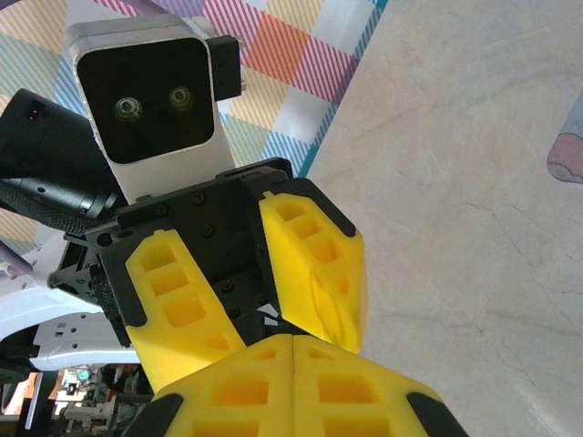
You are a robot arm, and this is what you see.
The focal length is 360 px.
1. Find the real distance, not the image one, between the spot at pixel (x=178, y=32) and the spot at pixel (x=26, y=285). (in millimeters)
~266 millimeters
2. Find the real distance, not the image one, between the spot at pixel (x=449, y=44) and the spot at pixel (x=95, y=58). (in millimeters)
~408 millimeters
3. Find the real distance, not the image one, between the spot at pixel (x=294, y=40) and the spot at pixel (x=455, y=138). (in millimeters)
~362 millimeters
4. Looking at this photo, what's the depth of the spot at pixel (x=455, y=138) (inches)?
14.3 inches from the camera.
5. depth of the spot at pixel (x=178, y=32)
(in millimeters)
It's roughly 119 millimeters from the lens.
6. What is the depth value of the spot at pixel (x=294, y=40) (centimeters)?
Approximately 60.2 centimeters.
